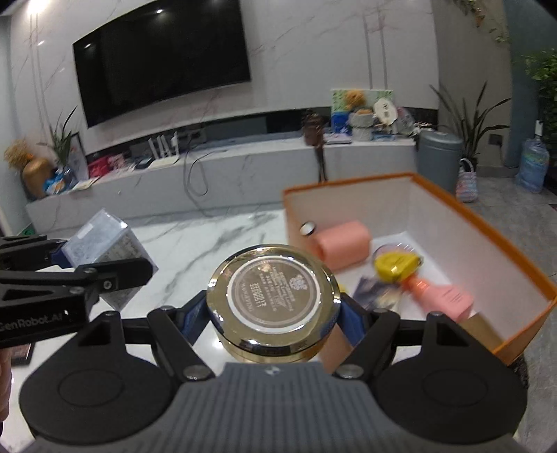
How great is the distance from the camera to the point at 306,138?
4.388 ft

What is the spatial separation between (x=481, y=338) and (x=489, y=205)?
1.530 m

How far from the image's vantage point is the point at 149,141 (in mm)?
1496

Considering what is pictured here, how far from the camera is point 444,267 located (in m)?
0.316

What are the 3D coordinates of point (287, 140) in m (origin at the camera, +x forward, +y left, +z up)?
(1.501, -0.079, 0.566)

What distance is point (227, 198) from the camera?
1.485 meters

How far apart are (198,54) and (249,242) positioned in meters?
1.304

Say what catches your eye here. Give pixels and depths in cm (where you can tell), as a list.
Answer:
- orange box [503, 245]
- cube box [101, 240]: 13.7 cm
- round gold jar [273, 300]: 11.7 cm
- yellow tape measure [397, 265]: 30.1 cm
- pink case [343, 244]: 34.7 cm
- pink bottle [439, 296]: 24.9 cm

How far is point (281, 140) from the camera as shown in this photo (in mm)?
1522

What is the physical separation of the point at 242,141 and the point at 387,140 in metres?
0.891

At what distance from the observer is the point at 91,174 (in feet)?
5.358

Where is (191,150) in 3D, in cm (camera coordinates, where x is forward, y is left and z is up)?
(155.2, 52.8, 54.0)

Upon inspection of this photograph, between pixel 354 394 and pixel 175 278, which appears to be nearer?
pixel 354 394

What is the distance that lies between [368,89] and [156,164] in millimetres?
1366

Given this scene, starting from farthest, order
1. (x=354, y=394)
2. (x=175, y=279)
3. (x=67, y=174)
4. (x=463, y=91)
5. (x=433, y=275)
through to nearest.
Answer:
(x=67, y=174) → (x=463, y=91) → (x=175, y=279) → (x=433, y=275) → (x=354, y=394)

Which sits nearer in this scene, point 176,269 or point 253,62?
point 176,269

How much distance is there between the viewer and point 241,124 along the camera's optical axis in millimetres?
1532

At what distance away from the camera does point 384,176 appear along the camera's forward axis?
1.162 ft
